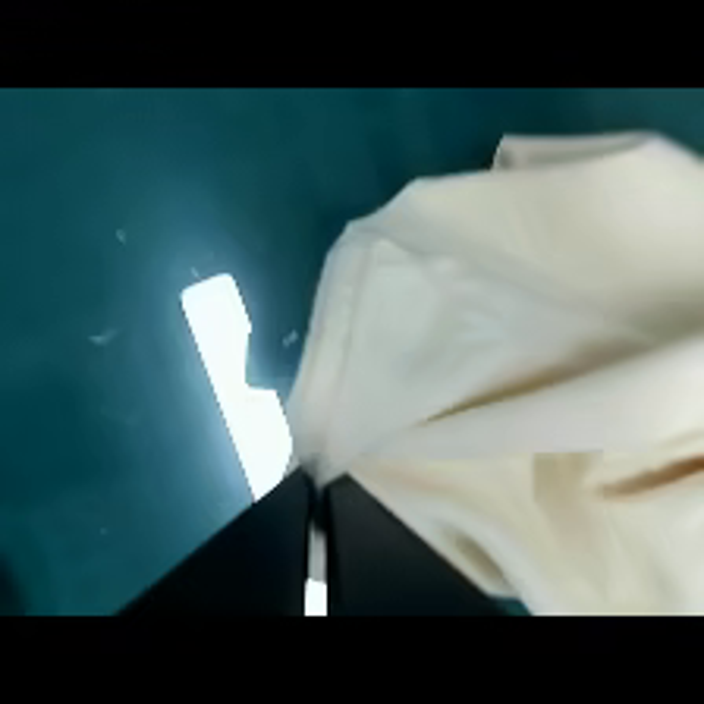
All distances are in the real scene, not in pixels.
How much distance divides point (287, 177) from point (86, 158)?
0.085 m

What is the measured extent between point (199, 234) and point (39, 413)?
10.9 centimetres

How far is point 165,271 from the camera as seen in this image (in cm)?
32.5

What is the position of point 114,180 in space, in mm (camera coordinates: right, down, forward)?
(-90, -78, 320)

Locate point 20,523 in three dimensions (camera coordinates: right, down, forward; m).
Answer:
(-0.140, 0.073, 0.344)

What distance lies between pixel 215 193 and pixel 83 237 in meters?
0.061

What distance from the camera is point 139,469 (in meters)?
0.339

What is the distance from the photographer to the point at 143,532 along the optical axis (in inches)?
13.45

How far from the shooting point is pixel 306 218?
320 millimetres

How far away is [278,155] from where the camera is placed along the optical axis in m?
0.318

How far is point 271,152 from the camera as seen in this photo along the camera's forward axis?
318 mm

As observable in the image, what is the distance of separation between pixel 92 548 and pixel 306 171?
19.4cm

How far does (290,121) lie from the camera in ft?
1.039

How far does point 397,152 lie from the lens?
1.037 feet

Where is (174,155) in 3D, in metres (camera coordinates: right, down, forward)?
(-0.065, -0.088, 0.319)

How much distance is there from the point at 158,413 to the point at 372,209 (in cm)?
12.9

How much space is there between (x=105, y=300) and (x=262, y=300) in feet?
0.227

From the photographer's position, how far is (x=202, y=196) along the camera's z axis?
1.048 ft
